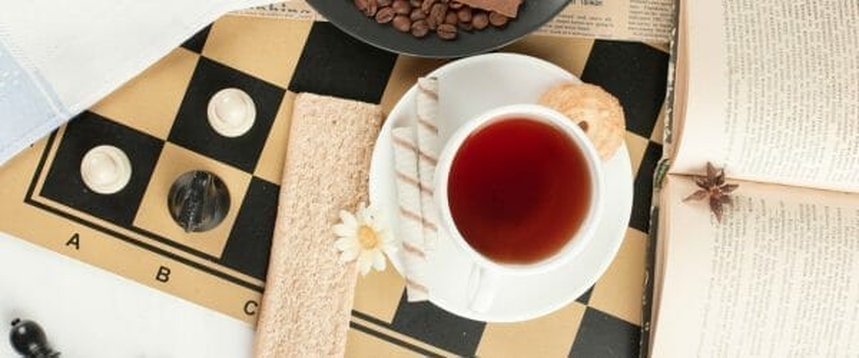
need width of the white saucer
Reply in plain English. About 6.0 inches, judging by the image.
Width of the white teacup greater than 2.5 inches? yes
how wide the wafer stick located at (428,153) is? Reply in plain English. Close to 0.4 inches.
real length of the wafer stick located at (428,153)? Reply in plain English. I'd put the wafer stick located at (428,153) at 3.7 inches.
